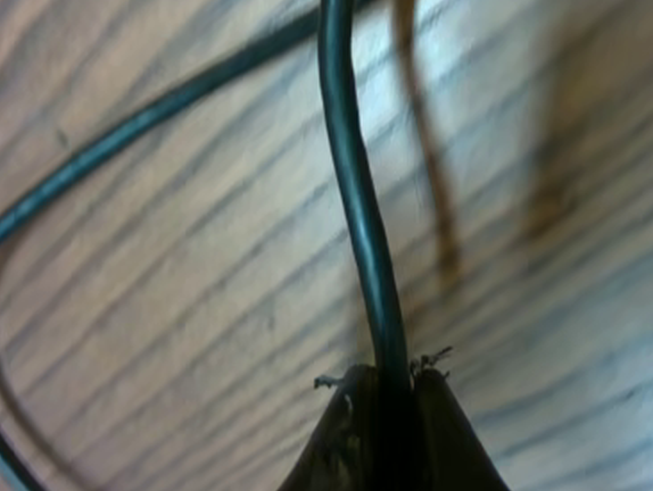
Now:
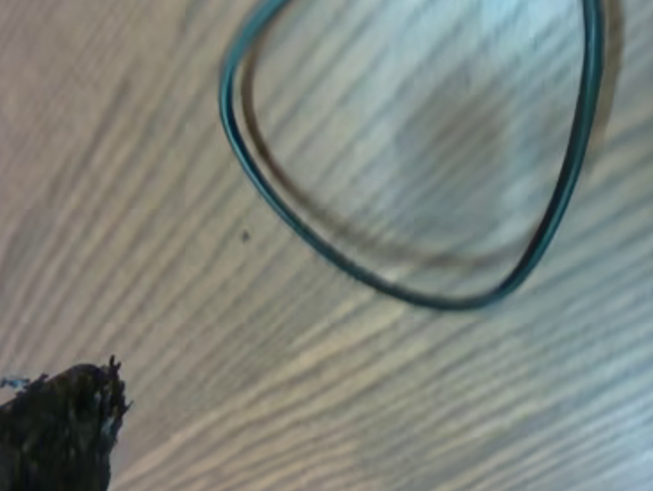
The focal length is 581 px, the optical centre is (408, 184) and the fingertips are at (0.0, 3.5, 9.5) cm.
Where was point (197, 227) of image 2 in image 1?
out of view
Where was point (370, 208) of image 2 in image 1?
[138, 468]
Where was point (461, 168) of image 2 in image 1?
[263, 430]
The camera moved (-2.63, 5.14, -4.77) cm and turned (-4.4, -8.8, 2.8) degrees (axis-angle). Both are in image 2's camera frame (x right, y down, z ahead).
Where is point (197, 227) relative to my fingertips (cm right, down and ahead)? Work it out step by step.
Same point in image 1: out of view, so can't triangulate
Estimated depth ≈ 22.6 cm
Right of the camera = (x - centre x) × depth / focal length = (197 - 408) × 22.6 / 581 = -8.2 cm
Down from the camera = (y - centre y) × depth / focal length = (227 - 184) × 22.6 / 581 = 1.7 cm
Offset = (right, down, depth) - fingertips = (-8.2, 1.7, 22.6) - (0.0, 3.5, 9.5) = (-8.2, -1.8, 13.1) cm
Between the fingers? no
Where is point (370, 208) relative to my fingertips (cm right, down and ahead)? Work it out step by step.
Same point in image 1: (138, 468)
Lens distortion: small
Without the rotation = (138, 468) rotated by (4.4, 8.8, -2.8) degrees = (259, 411)
Parallax in y = 411 - 208 = 203 px
Pixels from centre = 411 - 184 = 227 px
Depth = (focal length × move down - pixels from centre × move ahead) / parallax = (581 × 5.14 - 227 × (-4.77)) / 203 = (2986.34 - (-1082.79)) / 203 = 4069.13 / 203 = 20.0 cm
Right of the camera = (x - centre x) × depth / focal length = (370 - 408) × 20.0 / 581 = -1.3 cm
Down from the camera = (y - centre y) × depth / focal length = (208 - 184) × 20.0 / 581 = 0.8 cm
Offset = (right, down, depth) - fingertips = (-1.3, 0.8, 20.0) - (0.0, 3.5, 9.5) = (-1.3, -2.7, 10.5) cm
Between the fingers? no
